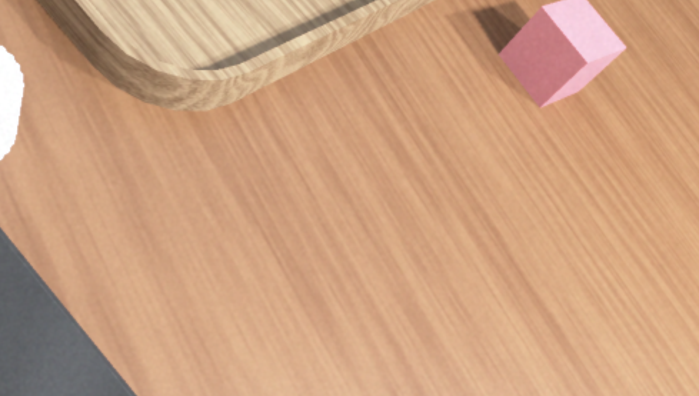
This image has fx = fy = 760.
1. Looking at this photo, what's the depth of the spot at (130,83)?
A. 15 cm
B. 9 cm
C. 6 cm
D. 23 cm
D.
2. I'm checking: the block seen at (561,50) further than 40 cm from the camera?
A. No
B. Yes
A.
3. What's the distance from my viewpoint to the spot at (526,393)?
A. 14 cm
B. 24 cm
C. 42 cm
B.
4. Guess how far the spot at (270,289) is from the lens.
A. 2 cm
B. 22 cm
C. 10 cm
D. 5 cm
B.
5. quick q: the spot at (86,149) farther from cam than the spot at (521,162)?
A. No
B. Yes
A.
